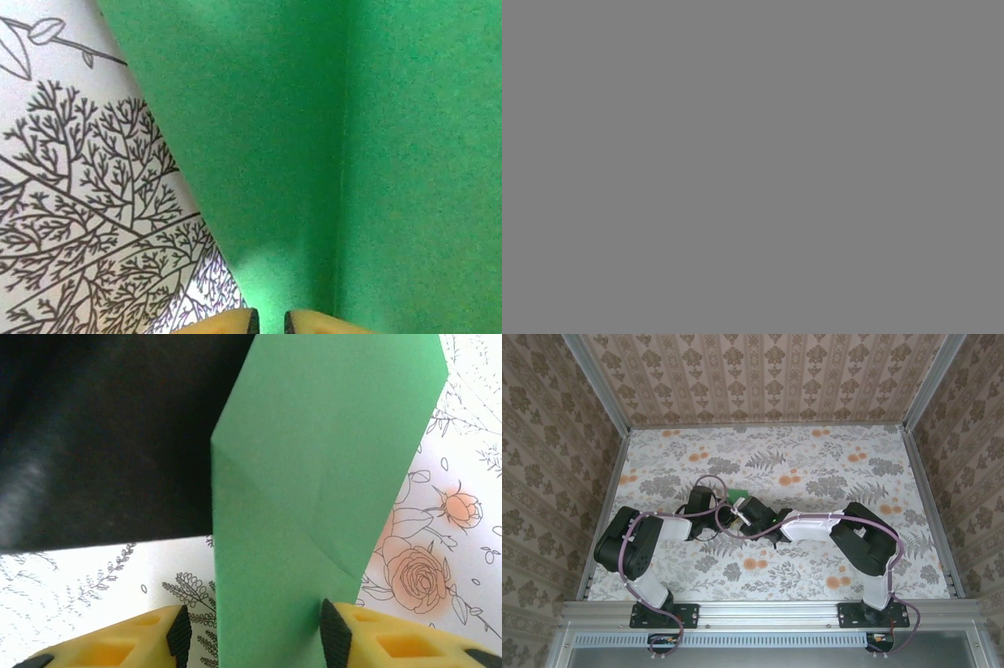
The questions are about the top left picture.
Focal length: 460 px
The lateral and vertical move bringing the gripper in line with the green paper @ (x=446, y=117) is 3 cm to the right and 5 cm up.
